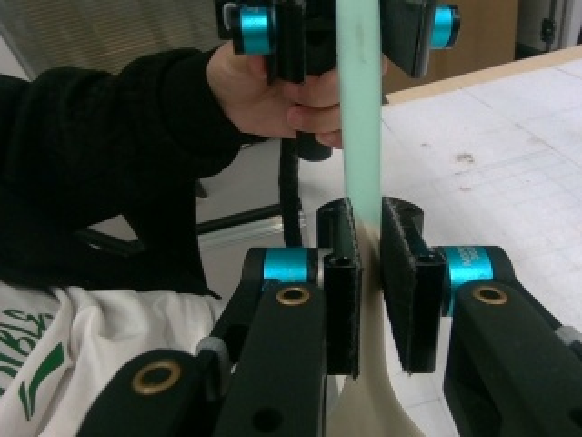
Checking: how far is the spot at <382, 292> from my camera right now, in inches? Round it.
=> 4 inches from the camera.
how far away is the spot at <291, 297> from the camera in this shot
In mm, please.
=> I'd estimate 69 millimeters.
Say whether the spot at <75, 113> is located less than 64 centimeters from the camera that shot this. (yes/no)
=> yes
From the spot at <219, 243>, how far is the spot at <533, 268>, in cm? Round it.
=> Looks like 136 centimeters.
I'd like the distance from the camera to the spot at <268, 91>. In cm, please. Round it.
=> It's about 29 centimeters away.
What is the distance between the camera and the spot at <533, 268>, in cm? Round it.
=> Somewhere near 25 centimeters.
